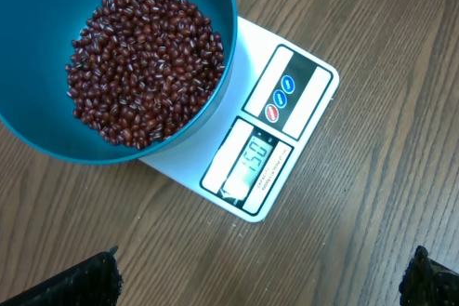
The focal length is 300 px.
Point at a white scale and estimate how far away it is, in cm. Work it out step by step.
Position in the image: (231, 162)
Edge pixels: (200, 194), (287, 41)
Apparent span = sqrt((287 - 200)^2 + (194 - 41)^2) = 176 px
True span ≈ 15.1 cm
Depth = focal length * true span / apparent span = 300 * 15.1 / 176 = 25.7 cm
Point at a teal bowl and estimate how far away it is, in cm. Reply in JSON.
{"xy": [29, 26], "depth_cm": 21.3}
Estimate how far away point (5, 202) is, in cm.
27.8
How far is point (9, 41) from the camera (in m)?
0.20
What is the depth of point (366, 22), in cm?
27.8
